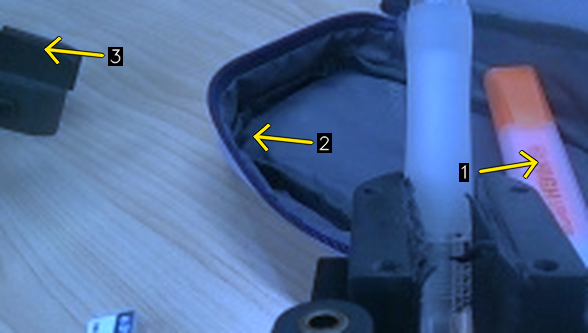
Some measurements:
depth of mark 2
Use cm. 29.3
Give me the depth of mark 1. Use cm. 22.6
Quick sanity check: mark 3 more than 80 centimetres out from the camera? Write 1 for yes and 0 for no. 0
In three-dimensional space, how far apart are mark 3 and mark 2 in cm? 13.2
